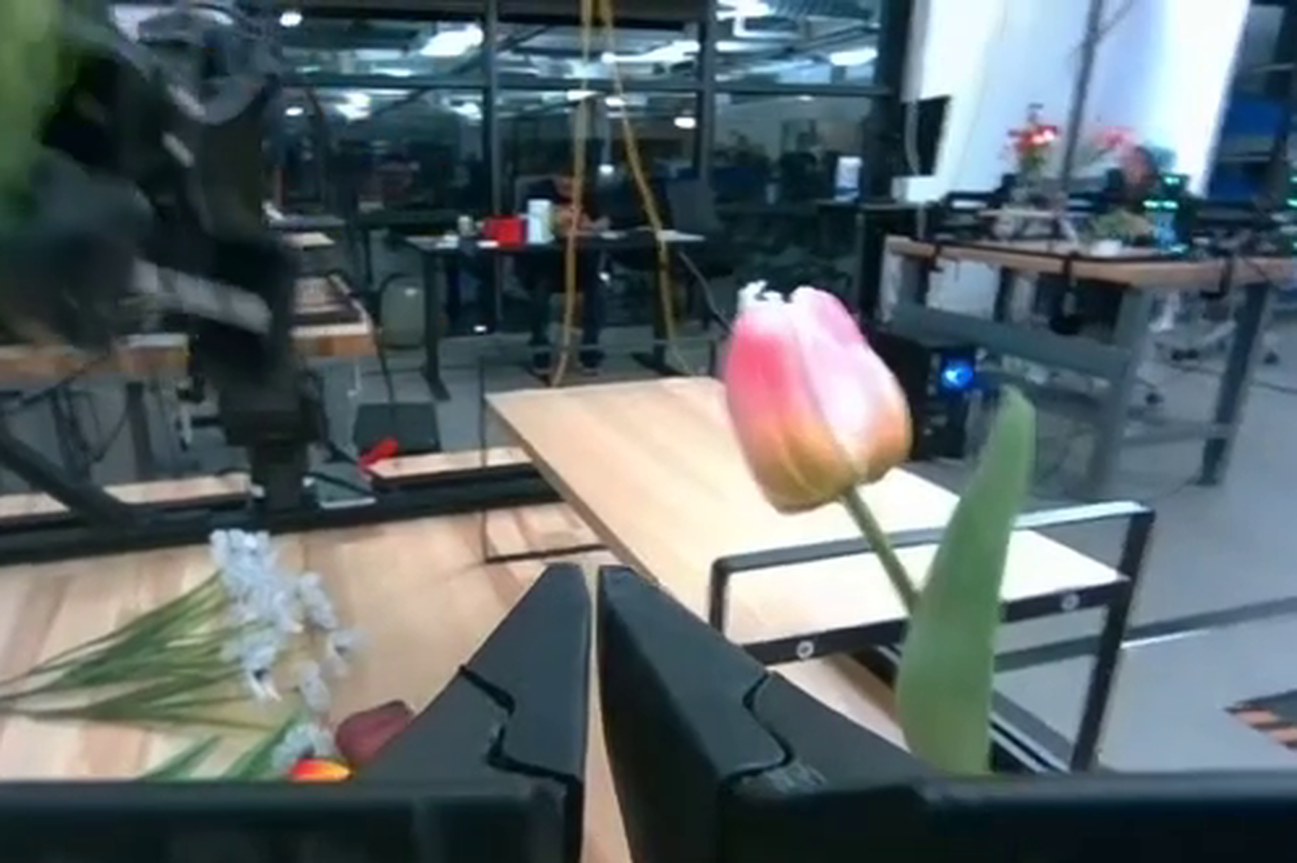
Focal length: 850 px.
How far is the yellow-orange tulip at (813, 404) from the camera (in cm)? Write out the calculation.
Real size: about 5.1 cm
Endpoints: (757, 286), (852, 487)
Size in pixels = sqrt((852 - 757)^2 + (487 - 286)^2) = 222 px
Distance from the camera = focal length * real size / size in pixels = 850 * 5.1 / 222 = 19.5 cm
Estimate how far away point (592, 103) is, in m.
4.441
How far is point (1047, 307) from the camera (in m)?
3.267
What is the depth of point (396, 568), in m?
0.707
